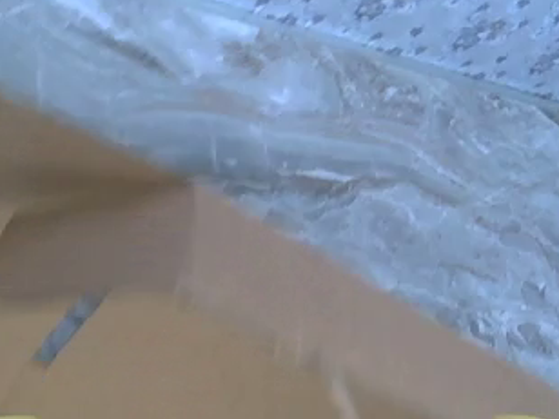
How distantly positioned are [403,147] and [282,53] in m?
0.12

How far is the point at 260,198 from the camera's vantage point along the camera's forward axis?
431 mm

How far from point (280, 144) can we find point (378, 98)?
0.12 meters

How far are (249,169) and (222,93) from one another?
0.173ft

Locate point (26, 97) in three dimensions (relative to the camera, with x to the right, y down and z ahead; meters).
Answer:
(-0.130, -0.058, 0.358)

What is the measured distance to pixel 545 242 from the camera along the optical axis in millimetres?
608

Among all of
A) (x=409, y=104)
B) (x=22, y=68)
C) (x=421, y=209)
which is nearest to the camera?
(x=22, y=68)

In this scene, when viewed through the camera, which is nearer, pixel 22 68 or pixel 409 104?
pixel 22 68

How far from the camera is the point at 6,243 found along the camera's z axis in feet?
0.62

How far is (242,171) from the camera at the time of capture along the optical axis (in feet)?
1.41

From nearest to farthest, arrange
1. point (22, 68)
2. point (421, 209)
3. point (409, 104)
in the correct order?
point (22, 68), point (421, 209), point (409, 104)

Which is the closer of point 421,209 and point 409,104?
point 421,209

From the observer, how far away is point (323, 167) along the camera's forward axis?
0.47 m

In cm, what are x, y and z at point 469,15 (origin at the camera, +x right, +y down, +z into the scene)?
(15.2, -15.7, 57.4)

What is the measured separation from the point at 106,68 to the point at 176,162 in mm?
66

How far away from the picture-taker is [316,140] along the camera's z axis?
0.48 metres

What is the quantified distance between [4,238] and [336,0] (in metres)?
0.39

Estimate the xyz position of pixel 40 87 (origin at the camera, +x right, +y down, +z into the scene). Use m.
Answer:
(-0.125, -0.064, 0.366)

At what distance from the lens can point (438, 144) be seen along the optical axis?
22.30 inches

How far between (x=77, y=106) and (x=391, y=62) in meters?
0.29

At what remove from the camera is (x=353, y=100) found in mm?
521

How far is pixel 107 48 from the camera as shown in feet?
1.32
